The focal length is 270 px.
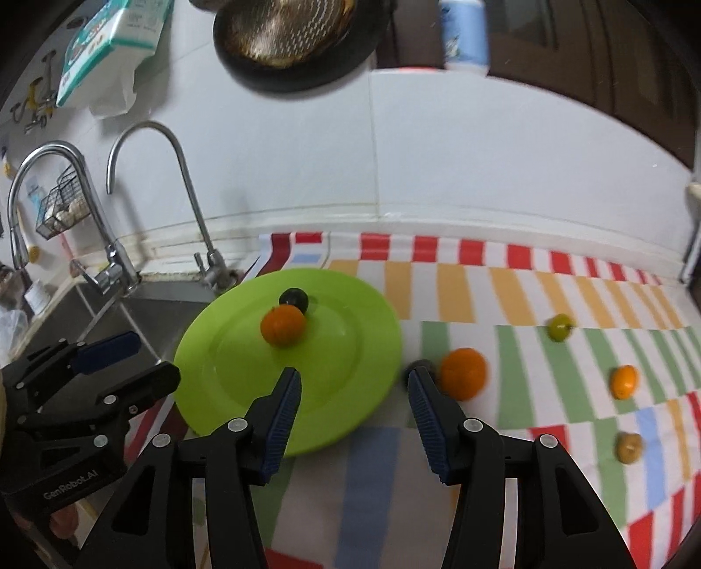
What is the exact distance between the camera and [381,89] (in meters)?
0.25

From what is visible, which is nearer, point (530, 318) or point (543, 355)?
point (543, 355)

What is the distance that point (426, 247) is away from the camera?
351 millimetres

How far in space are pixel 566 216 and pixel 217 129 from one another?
21.02 inches

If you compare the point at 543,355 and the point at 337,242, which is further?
the point at 337,242

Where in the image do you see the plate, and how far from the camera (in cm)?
[245,394], 20.7 cm

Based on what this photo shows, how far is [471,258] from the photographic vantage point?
0.34 meters

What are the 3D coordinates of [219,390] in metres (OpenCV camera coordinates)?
(-0.119, 0.078, 0.208)

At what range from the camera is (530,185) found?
0.29 m

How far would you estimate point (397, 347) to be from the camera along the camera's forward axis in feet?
0.71

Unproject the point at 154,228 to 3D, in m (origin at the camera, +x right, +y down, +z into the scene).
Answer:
(-0.418, -0.152, 0.436)

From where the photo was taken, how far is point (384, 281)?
31.9 cm

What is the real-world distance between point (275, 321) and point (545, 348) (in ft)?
0.85

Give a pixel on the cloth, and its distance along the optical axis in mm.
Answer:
[548, 280], 294 mm

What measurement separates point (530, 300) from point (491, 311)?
62 millimetres

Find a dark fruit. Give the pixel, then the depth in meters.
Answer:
(294, 299), 0.270 meters

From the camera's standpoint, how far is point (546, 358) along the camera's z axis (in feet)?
0.68

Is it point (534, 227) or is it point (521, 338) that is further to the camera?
point (534, 227)

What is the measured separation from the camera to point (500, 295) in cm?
28.1

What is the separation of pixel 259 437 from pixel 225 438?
0.035 ft
